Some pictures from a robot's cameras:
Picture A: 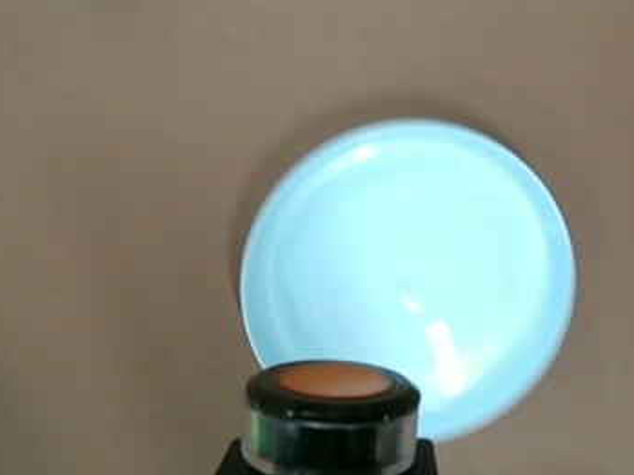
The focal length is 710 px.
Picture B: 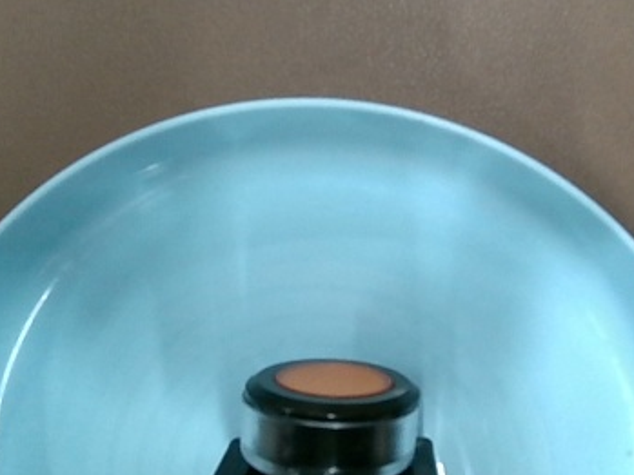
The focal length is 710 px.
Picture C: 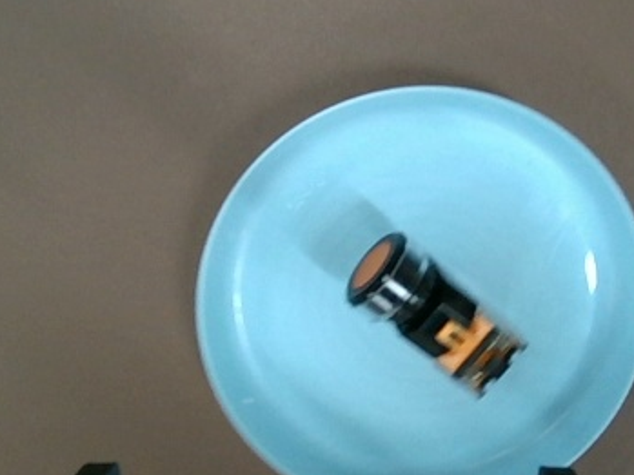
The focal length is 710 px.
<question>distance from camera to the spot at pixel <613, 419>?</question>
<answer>Roughly 311 millimetres.</answer>
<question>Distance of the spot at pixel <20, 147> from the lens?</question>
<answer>Roughly 304 millimetres.</answer>
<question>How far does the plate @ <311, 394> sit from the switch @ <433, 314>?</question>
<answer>Roughly 75 millimetres.</answer>
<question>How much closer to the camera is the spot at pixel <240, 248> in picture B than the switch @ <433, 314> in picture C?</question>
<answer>110 millimetres.</answer>
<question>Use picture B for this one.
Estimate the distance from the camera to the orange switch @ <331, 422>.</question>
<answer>Roughly 135 millimetres.</answer>
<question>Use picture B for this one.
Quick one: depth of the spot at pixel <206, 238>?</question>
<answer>Roughly 160 millimetres.</answer>
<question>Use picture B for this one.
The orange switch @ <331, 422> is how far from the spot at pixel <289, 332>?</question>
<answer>Roughly 32 millimetres.</answer>
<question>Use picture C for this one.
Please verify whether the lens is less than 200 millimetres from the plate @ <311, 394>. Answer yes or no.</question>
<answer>No.</answer>
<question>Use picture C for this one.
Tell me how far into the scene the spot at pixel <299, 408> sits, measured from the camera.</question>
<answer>Roughly 313 millimetres.</answer>
